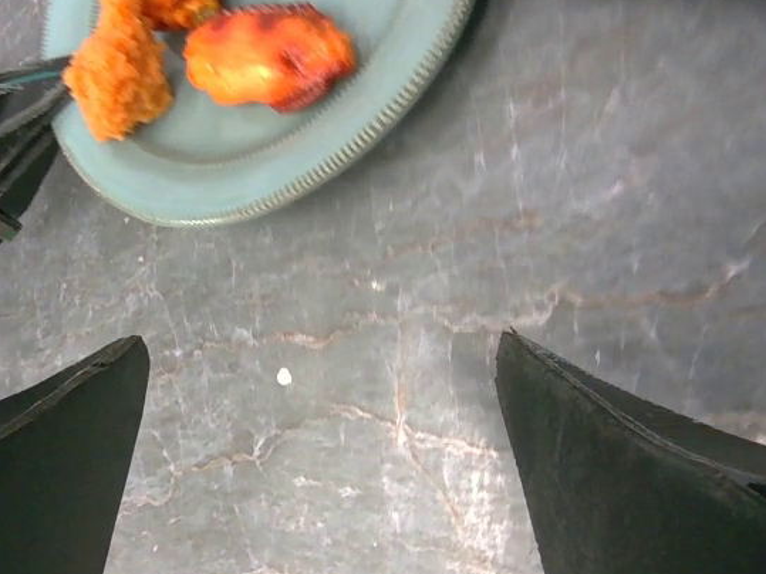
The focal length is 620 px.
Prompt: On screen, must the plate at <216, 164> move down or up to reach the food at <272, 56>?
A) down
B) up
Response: B) up

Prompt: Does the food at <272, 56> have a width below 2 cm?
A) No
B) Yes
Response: A) No

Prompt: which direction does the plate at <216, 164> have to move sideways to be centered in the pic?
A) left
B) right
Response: B) right

